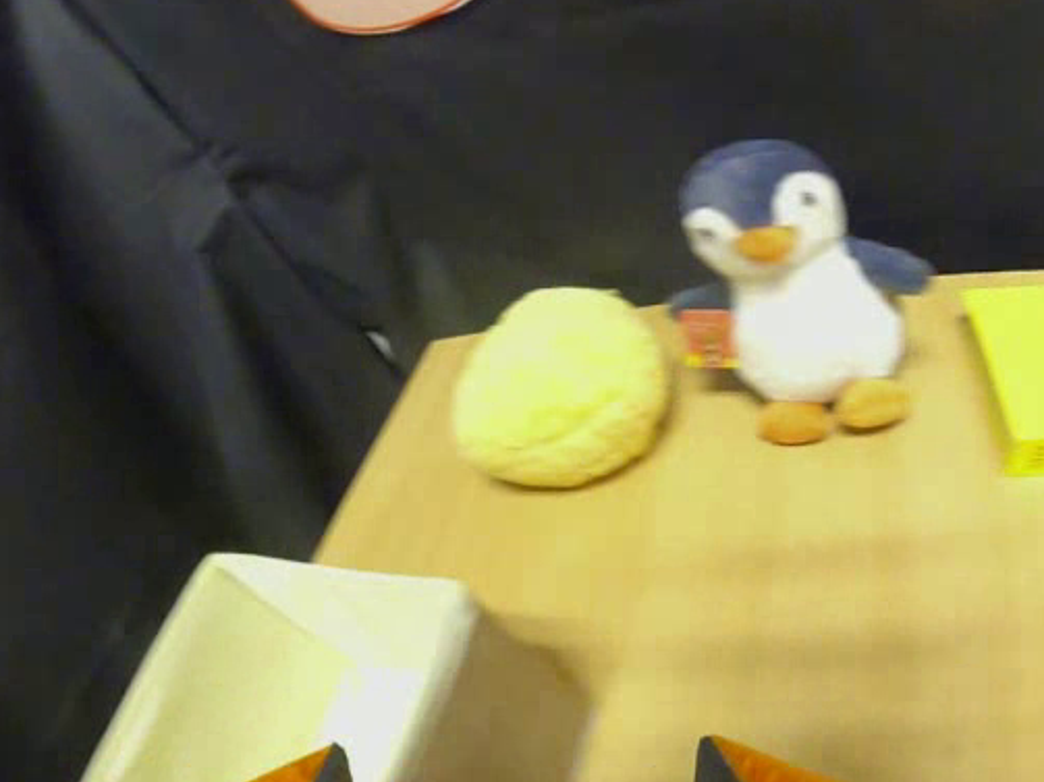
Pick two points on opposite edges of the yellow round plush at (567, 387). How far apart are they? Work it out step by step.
Real size ≈ 14.6 cm
Opposite edges: (455, 387), (667, 387)
Apparent size = 667 - 455 = 212 px
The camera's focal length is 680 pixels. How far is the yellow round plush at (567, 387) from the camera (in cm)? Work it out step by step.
Distance = focal length · real size / apparent size = 680 · 14.6 / 212 = 46.8 cm
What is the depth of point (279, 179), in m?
0.803
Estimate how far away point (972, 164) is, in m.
0.452
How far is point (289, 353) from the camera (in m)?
0.909
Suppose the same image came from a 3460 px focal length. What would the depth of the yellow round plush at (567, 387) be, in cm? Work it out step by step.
Distance = focal length · real size / apparent size = 3460 · 14.6 / 212 = 238.3 cm
